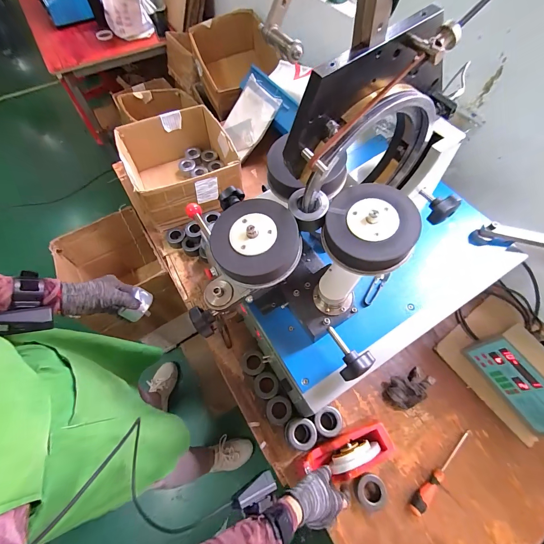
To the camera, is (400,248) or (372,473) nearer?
(400,248)

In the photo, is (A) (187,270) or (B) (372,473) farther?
(A) (187,270)

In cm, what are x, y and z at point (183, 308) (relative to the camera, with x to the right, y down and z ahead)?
(-32.9, 13.5, 103.0)

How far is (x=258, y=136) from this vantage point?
1.001 m

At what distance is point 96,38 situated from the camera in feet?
4.725

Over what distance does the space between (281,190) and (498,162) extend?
1.999 ft

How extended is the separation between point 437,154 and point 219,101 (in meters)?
0.969

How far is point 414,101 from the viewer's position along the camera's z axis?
0.374m

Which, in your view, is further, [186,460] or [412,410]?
[186,460]

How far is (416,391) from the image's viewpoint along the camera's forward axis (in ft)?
2.140

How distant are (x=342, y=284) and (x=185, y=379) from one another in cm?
105.3

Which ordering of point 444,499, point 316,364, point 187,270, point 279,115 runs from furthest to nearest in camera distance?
point 279,115 > point 187,270 > point 444,499 > point 316,364

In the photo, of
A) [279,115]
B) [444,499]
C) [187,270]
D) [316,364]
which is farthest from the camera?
[279,115]

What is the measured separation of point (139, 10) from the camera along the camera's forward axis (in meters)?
1.336

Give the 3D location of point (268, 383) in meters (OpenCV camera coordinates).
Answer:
(-0.007, 0.269, 0.669)

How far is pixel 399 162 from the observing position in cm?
51.1

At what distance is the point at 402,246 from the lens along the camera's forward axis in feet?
1.239

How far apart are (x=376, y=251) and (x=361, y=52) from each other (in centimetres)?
23.3

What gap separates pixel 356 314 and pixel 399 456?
35.7 centimetres

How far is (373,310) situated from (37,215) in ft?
7.236

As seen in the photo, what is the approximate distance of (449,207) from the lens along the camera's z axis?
51.3cm

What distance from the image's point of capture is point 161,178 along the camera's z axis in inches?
41.60

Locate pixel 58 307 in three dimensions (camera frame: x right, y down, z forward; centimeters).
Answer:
(-34.3, 5.7, 44.4)
